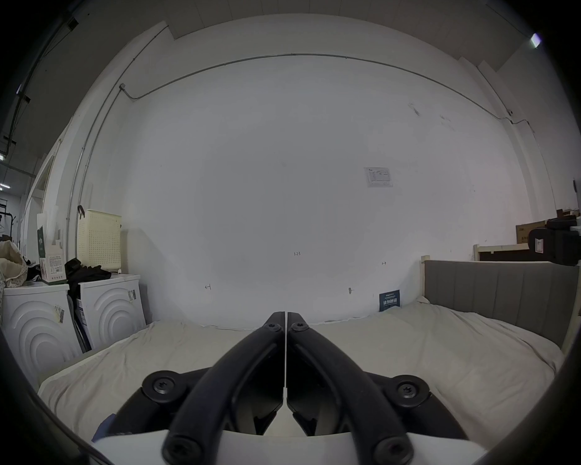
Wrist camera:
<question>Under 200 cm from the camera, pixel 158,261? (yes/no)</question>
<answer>Yes</answer>
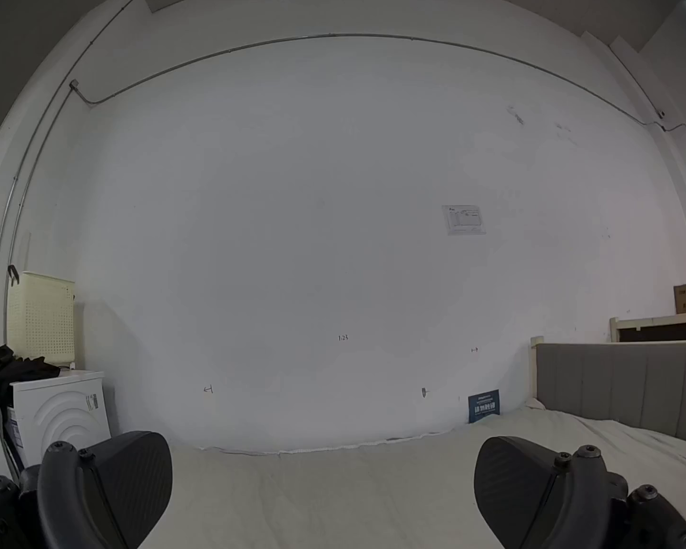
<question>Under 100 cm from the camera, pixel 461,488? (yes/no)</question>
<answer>Yes</answer>
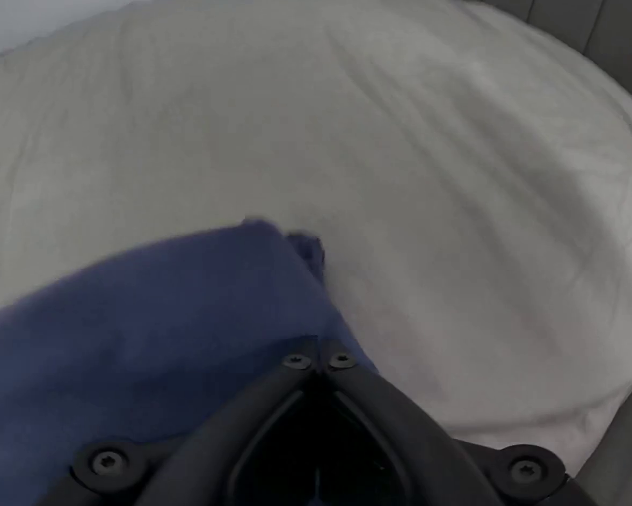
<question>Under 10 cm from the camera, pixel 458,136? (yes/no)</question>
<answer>No</answer>
